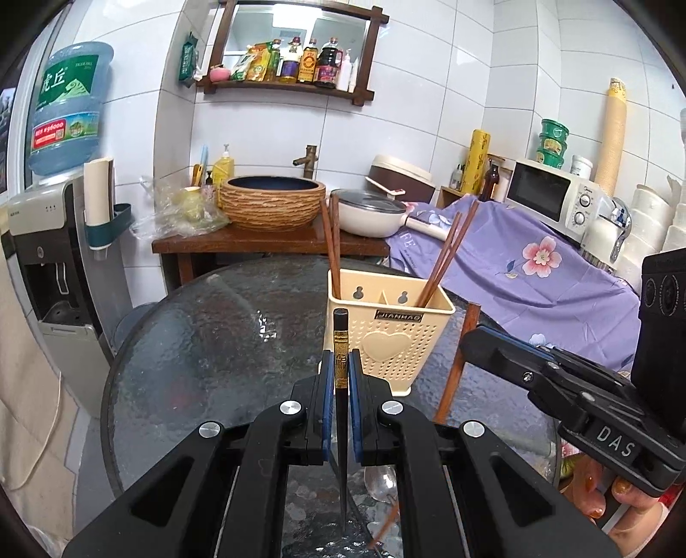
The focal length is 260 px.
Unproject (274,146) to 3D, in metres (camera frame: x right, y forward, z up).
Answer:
(-0.301, 1.006, 0.625)

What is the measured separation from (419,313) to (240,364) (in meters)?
0.261

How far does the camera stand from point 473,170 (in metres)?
1.104

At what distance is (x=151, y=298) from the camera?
0.799m

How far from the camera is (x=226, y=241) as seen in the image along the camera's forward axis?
0.725 meters

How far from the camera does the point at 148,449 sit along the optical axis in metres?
0.200

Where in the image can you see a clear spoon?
[379,483]

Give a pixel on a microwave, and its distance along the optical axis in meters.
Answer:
(552, 199), 0.752 meters

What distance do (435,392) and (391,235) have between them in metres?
0.666

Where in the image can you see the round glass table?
(205,343)

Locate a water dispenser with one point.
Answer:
[47,257]

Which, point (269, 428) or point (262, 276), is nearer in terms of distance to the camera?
point (269, 428)

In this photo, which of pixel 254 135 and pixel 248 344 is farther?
pixel 254 135

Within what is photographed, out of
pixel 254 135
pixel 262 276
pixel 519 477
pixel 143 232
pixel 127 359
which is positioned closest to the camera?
pixel 519 477

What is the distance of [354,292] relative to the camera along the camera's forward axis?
330 millimetres

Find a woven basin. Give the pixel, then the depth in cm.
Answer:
(272, 206), 74.1 cm

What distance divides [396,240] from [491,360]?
0.844m

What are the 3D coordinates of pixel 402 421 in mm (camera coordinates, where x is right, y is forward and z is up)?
(18, 71, -40)

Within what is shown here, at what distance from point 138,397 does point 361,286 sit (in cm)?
34.3

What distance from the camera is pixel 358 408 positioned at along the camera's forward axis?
81 millimetres

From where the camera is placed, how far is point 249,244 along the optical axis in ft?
2.461

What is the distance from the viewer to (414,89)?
3.242 feet

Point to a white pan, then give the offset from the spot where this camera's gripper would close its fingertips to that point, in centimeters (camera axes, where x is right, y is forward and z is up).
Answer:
(370,216), offset (9.0, 69.6, 26.7)
